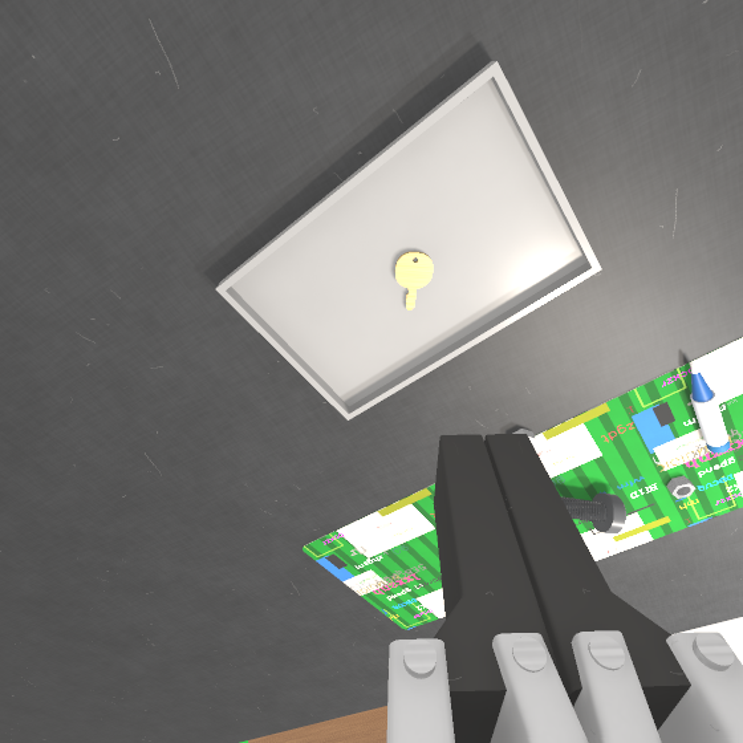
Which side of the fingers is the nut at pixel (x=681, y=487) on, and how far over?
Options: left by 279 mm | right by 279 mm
right by 279 mm

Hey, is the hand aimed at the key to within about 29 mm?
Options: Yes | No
No

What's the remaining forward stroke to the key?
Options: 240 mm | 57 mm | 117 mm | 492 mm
240 mm

